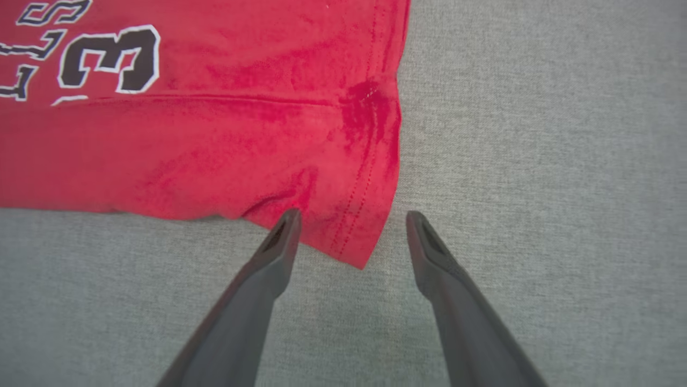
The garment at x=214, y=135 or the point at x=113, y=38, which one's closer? Going with the garment at x=214, y=135.
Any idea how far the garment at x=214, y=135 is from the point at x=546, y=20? It's about 0.205 m.
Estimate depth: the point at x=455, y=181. The depth is 0.136 m.
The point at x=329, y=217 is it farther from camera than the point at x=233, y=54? Nope
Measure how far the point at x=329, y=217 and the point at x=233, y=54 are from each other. About 0.112 m, straight-line.
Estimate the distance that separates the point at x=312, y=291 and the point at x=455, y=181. It comes to 0.092 m.
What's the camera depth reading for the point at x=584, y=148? It's about 0.134 m away.
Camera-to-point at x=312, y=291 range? Estimated at 0.134 m.
